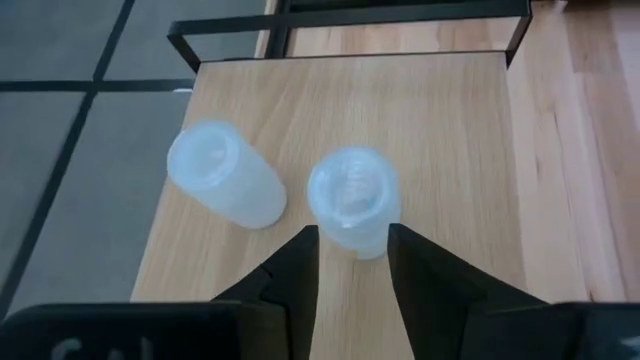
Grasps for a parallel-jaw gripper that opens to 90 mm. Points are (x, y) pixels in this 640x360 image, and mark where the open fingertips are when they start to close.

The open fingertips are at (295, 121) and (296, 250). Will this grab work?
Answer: No

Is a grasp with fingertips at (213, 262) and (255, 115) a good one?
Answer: Yes

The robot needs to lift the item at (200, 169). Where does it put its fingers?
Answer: [[196, 226], [274, 140]]

